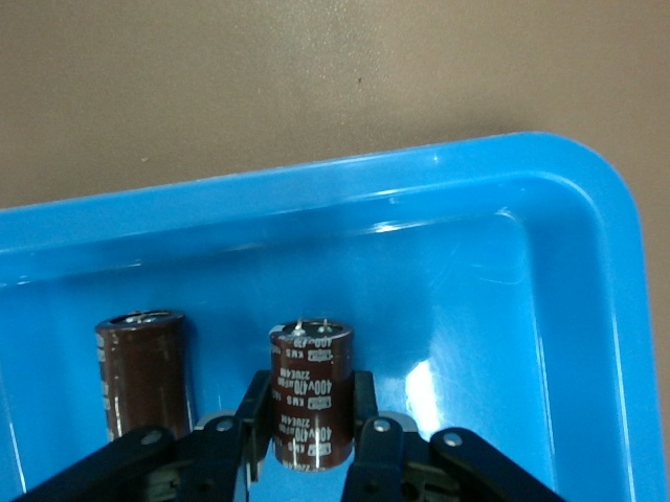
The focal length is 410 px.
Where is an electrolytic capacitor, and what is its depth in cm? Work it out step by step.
Pixel: (312, 393)
Edges: (310, 321), (316, 471)
Apparent size = sqrt((316 - 310)**2 + (471 - 321)**2) = 150 px
Actual size ~ 5.0 cm
Distance from the camera = focal length * actual size / apparent size = 410 * 5.0 / 150 = 13.7 cm
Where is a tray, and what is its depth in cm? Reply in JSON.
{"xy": [586, 313], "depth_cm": 14.3}
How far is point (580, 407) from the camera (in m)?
0.15
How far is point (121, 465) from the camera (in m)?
0.10
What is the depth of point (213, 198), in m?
0.13
